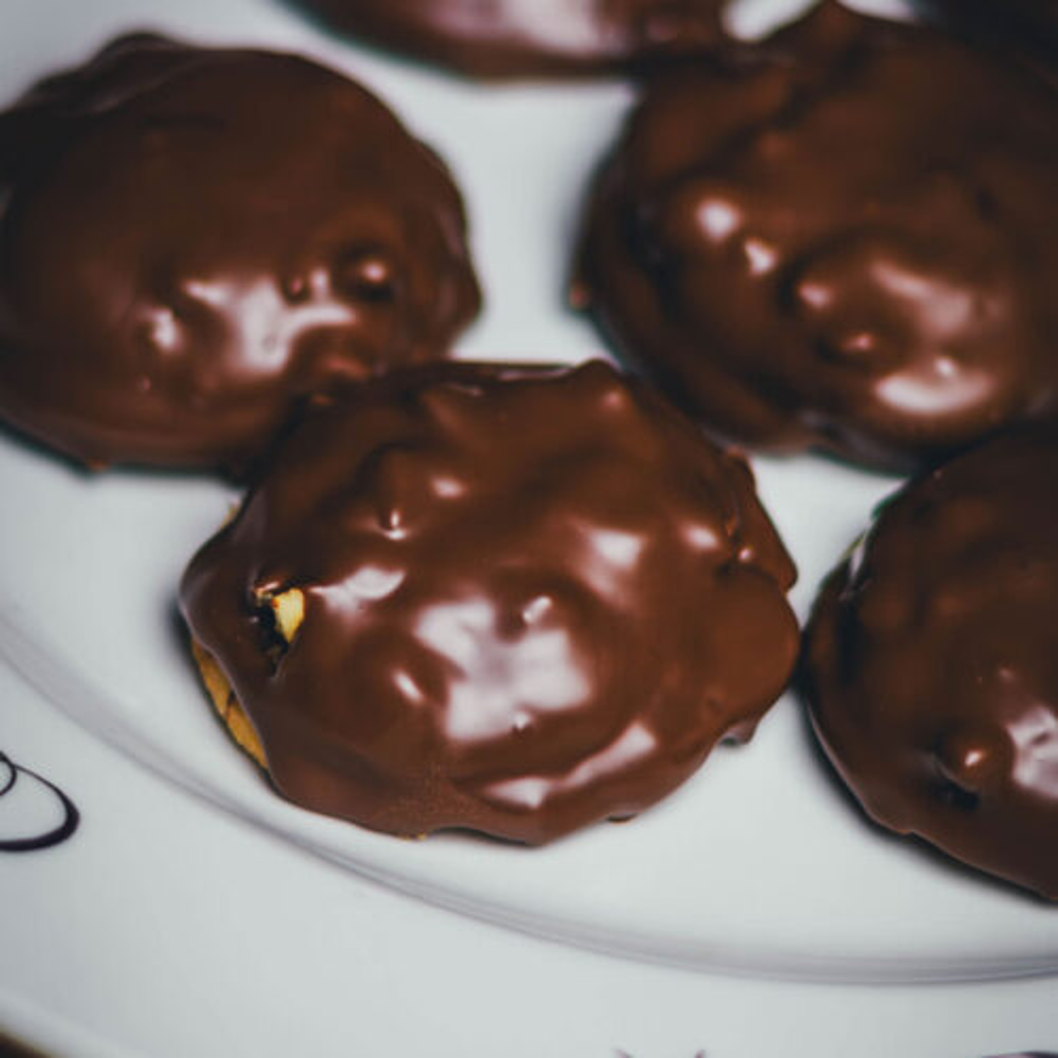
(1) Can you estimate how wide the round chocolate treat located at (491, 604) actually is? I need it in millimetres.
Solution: 53 millimetres
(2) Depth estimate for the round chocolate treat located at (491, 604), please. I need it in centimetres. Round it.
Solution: 18 centimetres
